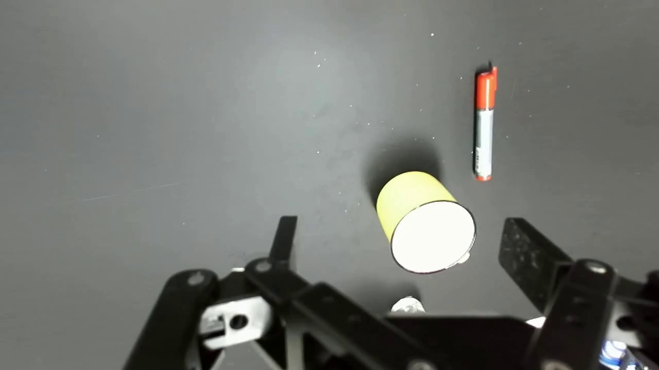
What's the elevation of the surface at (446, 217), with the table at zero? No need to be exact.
9 cm
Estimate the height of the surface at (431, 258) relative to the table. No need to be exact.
9 cm
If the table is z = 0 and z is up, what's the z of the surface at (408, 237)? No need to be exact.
9 cm
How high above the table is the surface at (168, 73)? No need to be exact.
0 cm
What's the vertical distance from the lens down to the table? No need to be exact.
40 cm
